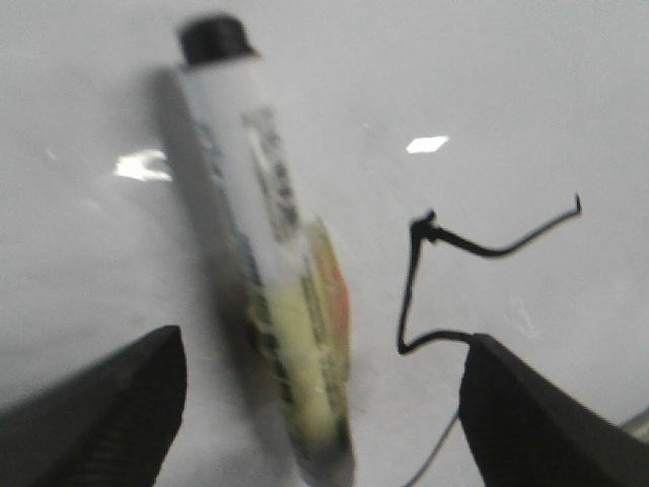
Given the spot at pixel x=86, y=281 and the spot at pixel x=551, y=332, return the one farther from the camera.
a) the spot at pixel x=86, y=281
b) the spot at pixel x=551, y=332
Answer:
b
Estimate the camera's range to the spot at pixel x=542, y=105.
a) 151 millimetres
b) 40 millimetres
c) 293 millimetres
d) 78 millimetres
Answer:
a
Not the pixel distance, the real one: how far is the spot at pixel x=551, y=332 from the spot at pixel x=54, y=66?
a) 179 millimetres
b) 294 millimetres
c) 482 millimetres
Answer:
a
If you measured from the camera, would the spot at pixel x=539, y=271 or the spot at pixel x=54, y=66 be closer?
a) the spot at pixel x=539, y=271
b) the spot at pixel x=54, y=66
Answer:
b
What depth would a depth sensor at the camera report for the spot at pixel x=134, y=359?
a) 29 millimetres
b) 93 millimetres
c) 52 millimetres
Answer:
b
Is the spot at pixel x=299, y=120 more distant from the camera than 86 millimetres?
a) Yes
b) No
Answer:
a
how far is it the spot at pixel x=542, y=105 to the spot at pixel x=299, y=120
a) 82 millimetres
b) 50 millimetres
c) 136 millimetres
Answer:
a
